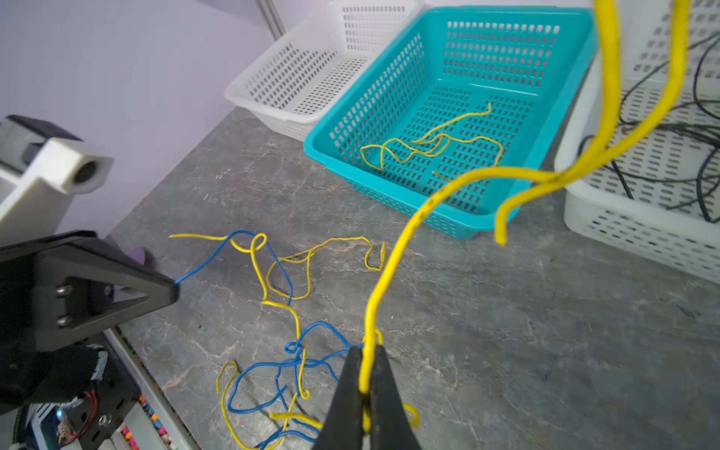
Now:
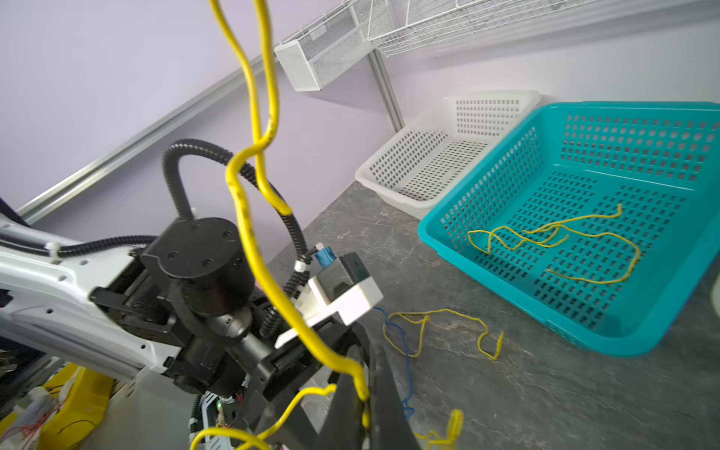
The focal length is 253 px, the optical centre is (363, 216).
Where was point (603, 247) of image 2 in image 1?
[476, 150]
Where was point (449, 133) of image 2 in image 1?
[339, 49]
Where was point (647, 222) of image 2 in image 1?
[507, 125]
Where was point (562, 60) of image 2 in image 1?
out of view
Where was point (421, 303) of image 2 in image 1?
[318, 232]
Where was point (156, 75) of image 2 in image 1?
out of view
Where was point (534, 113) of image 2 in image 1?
[418, 17]
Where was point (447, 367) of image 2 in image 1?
[347, 287]
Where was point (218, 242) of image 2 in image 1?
moved
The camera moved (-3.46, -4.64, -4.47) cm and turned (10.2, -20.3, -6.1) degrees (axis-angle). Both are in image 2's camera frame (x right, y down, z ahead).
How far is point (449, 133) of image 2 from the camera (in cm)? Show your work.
Match in image 1: (339, 49)
Lens distortion: small, but non-square pixels can throw off triangulation
Estimated depth ≈ 70.8 cm
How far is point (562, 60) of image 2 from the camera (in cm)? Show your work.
Match in image 1: out of view, so can't triangulate
Estimated depth ≈ 47.3 cm
